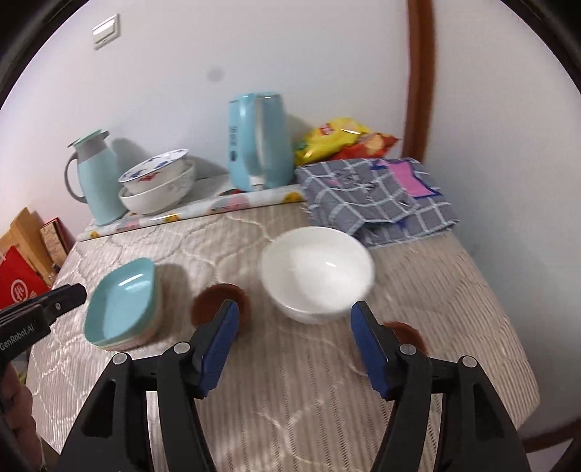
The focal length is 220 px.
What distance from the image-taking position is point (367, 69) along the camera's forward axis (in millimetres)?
421

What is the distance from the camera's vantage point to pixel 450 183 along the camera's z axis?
0.46 m

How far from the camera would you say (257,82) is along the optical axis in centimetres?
42.1

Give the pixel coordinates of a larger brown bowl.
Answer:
(218, 300)

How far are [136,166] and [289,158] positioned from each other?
1.310 feet

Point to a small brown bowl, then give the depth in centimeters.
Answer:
[407,332], 20.9 centimeters

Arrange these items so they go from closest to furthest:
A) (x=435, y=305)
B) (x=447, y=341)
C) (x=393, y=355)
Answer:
(x=393, y=355)
(x=447, y=341)
(x=435, y=305)

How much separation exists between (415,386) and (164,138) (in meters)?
0.65

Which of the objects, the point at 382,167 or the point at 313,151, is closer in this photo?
the point at 382,167

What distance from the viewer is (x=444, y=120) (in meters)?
0.41

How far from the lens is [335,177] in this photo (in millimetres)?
382

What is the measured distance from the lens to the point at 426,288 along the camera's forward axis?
0.28m

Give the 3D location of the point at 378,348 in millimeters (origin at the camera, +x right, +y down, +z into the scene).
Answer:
(32, 39, 76)

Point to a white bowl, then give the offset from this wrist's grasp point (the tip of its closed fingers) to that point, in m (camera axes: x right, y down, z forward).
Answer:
[318, 272], offset (0.028, -0.005, 0.155)

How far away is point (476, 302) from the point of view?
0.813 ft

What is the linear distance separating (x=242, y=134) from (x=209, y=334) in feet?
1.10

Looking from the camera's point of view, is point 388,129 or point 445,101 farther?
point 388,129

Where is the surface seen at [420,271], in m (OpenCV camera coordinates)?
(0.189, 0.035, 0.299)

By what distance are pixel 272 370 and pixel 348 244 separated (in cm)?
17.2

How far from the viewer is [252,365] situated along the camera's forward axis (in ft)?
0.72
